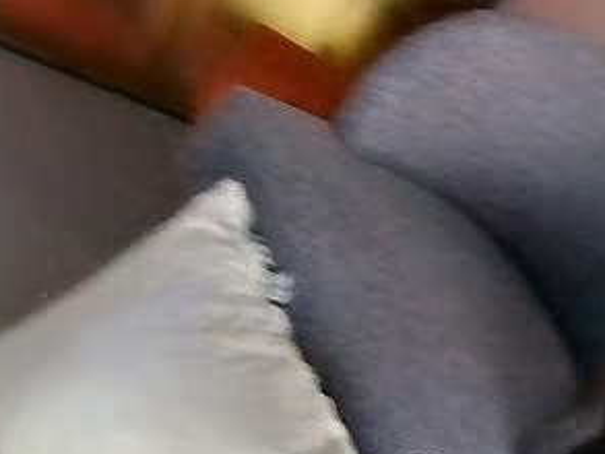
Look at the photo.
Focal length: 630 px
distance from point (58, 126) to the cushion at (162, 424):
0.76 m
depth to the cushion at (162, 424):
0.56 m
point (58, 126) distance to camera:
1.18 m
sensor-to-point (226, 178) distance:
0.78 m
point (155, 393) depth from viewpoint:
0.57 m
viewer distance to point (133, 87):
1.39 m
